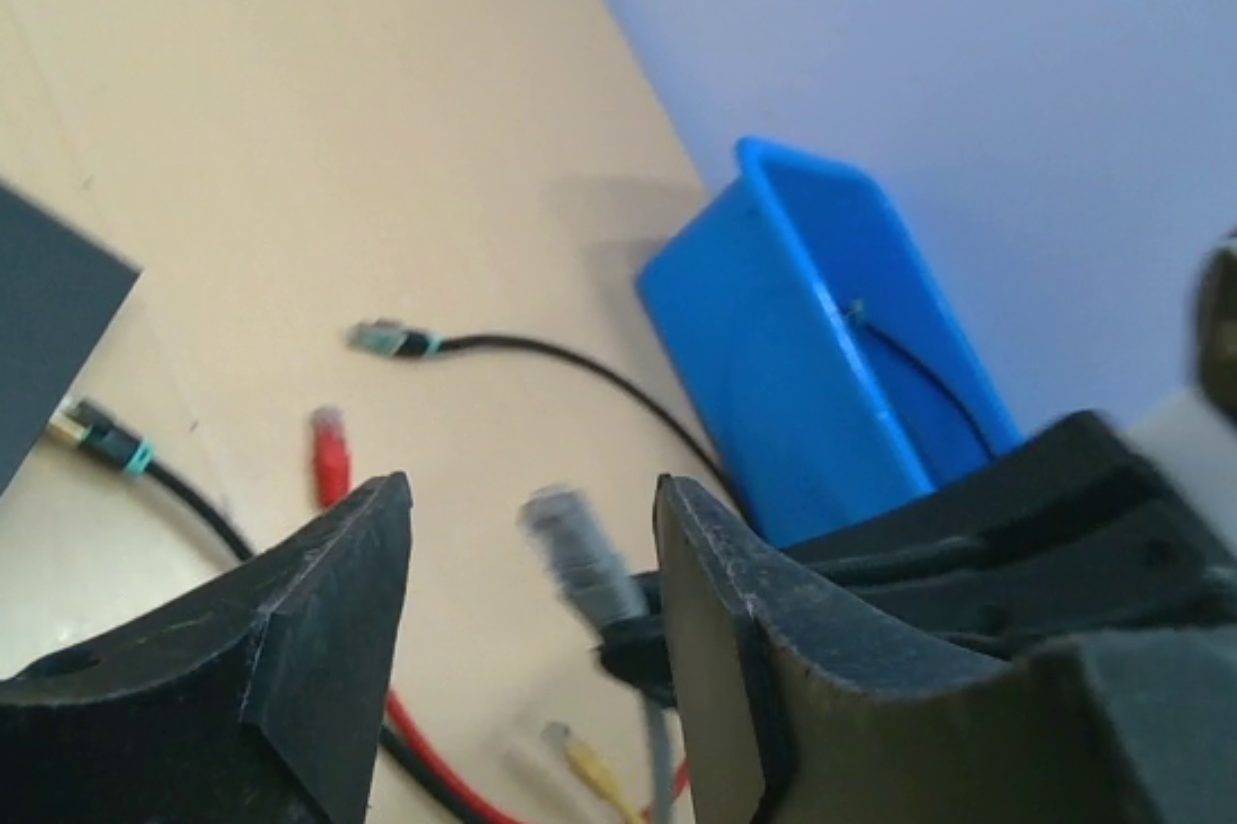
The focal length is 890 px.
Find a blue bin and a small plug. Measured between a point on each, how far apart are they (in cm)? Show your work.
Blue bin: pixel (768, 296), depth ≈ 55.6 cm
Small plug: pixel (382, 337), depth ≈ 40.4 cm
Gap in the image plane ≈ 21.4 cm
Depth gap = 55.6 - 40.4 = 15.2 cm
Total distance = sqrt(gap in the image plane^2 + depth gap^2) = sqrt(21.4^2 + 15.2^2) = 26.2 cm
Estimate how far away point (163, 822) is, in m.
0.059
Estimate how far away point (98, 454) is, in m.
0.285
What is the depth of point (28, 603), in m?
0.258
